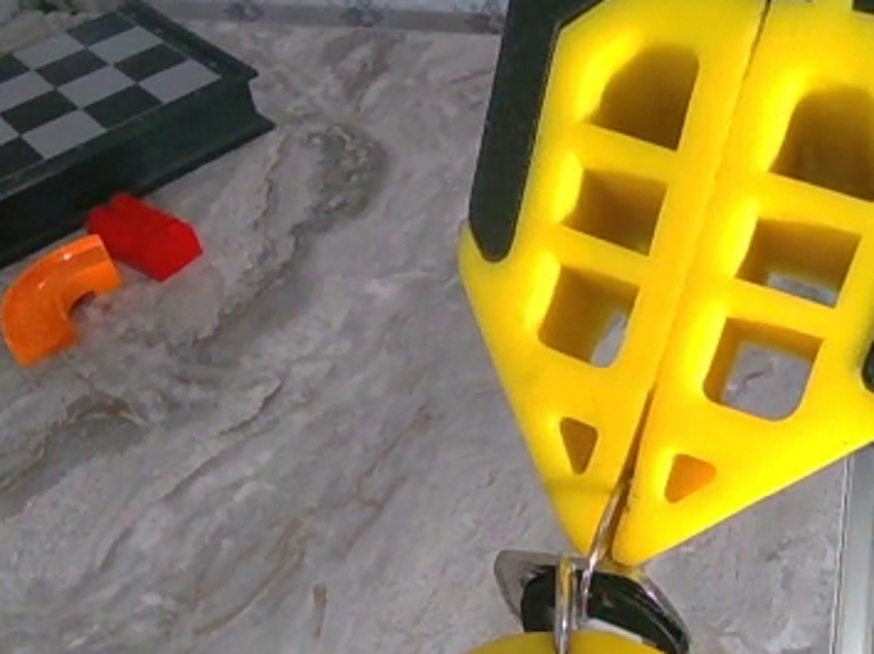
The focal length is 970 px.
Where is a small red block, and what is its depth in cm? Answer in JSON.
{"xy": [144, 240], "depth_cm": 54.2}
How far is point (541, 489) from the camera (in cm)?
41.7
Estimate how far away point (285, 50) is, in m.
0.73
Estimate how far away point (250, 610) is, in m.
0.39
